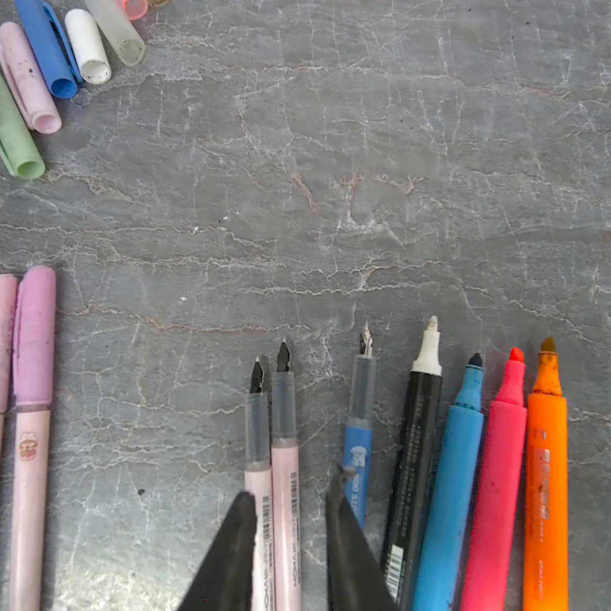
Where is the pink pen at <490, 574> relative to my fingertips, in my own frame? (Unit: m) Format: JSON Positive means left and down and forward.
Answer: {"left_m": -0.083, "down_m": 0.067, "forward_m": 0.025}
how far left-right is the pale blue pen at <461, 443> relative to the hand
(Unit: m) Format: JSON Count left as positive.
Answer: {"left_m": -0.076}
how far ahead along the gripper direction is the pale blue pen at <461, 443>
(Unit: m) Format: JSON
Answer: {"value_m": 0.055}
